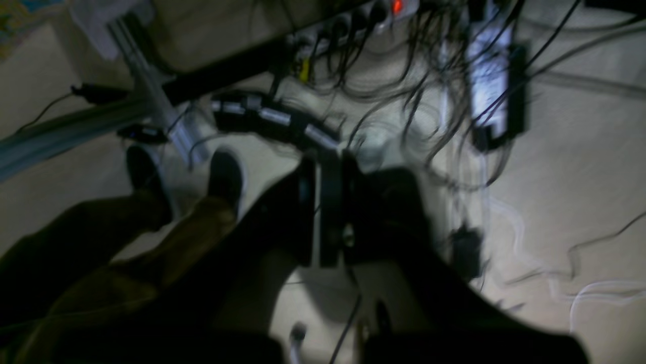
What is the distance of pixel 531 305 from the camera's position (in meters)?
0.37

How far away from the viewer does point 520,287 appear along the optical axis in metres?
0.36

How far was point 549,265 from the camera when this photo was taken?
1.118ft

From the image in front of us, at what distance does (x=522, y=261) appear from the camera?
347 mm

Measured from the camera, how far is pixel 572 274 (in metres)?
0.34

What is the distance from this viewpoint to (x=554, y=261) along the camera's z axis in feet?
1.11
